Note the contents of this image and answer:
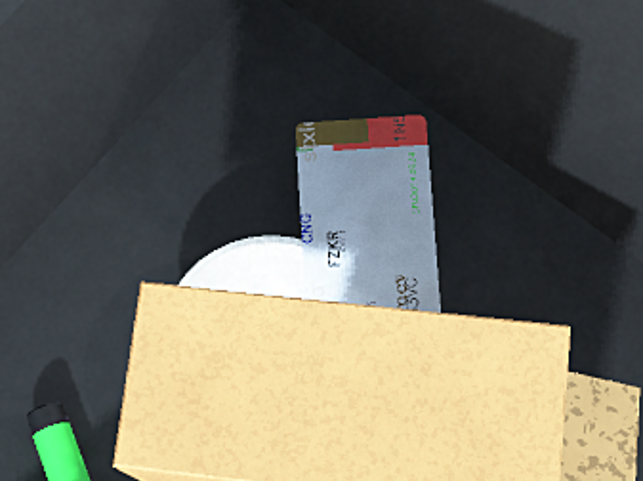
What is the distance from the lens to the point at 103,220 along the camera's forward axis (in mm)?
575

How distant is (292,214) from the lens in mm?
583

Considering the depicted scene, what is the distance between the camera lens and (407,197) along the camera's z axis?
55.0 centimetres

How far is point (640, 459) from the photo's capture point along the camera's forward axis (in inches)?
22.07

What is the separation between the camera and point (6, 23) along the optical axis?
1.381 ft

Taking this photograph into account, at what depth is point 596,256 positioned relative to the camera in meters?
0.59

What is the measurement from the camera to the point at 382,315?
0.39 metres
